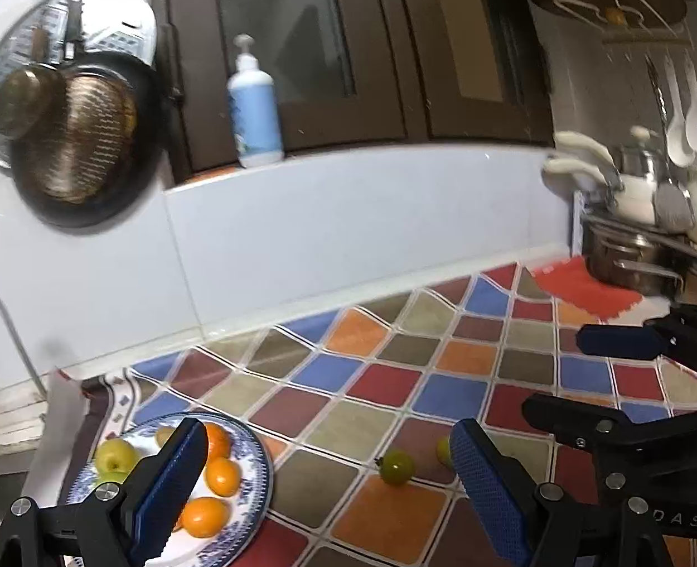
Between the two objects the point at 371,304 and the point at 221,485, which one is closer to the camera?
the point at 221,485

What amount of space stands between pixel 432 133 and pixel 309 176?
24.9cm

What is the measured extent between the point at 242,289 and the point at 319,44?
1.312ft

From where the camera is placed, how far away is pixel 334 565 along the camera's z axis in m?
0.172

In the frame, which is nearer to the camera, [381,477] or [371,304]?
[381,477]

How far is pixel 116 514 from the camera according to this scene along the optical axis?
0.175 feet

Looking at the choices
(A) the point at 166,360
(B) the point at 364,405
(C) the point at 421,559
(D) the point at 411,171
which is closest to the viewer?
(C) the point at 421,559

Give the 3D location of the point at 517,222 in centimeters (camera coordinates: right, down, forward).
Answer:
(30.8, -11.8, 56.7)

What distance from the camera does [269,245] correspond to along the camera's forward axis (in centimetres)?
43.4

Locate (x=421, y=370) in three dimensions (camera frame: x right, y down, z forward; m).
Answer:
(0.085, 0.099, 0.379)

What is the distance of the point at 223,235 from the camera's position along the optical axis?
16.11 inches

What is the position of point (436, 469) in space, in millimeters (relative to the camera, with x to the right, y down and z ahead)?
(75, 149, 244)

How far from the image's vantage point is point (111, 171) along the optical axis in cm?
30.1

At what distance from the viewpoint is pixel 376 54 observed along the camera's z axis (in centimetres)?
46.6

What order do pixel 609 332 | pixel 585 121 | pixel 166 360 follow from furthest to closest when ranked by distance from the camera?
pixel 585 121 → pixel 166 360 → pixel 609 332

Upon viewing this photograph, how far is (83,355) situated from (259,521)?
1.214 feet

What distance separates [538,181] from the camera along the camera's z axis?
56.0 centimetres

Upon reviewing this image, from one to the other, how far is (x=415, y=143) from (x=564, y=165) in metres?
0.285

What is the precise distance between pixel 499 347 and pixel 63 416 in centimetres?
56.2

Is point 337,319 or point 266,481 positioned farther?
point 337,319

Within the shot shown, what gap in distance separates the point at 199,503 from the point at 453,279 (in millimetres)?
454

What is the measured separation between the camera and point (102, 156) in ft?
0.952

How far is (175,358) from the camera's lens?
397 mm
